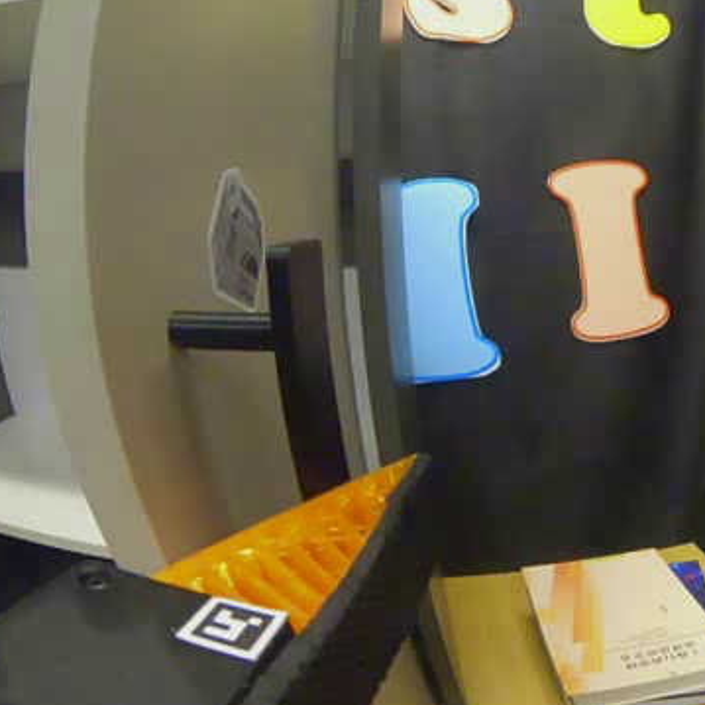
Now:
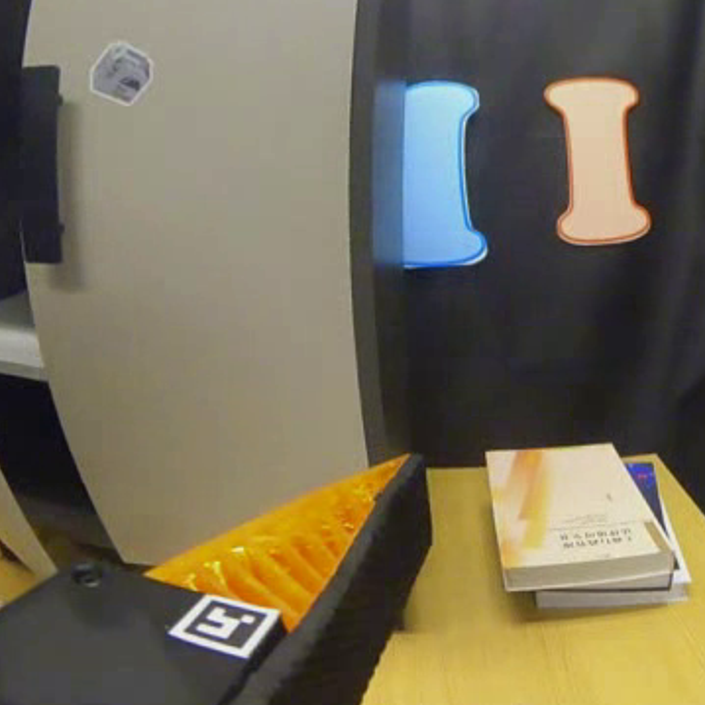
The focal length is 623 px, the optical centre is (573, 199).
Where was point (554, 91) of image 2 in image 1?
[558, 178]
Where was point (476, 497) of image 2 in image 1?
[515, 606]
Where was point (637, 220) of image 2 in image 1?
[655, 311]
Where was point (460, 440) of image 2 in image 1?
[490, 556]
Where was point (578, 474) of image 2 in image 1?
[625, 585]
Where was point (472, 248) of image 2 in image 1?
[484, 357]
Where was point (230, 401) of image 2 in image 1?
hidden
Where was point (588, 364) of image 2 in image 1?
[612, 464]
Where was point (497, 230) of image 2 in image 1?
[508, 336]
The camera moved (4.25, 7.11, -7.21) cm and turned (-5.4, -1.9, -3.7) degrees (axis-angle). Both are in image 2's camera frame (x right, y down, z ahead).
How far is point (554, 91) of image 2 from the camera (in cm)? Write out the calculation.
In image 1: (558, 178)
Lens distortion: too large to triangulate
Depth: about 97.5 cm
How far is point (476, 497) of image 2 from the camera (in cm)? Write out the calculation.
In image 1: (515, 606)
Lens distortion: too large to triangulate
Depth: about 77.1 cm
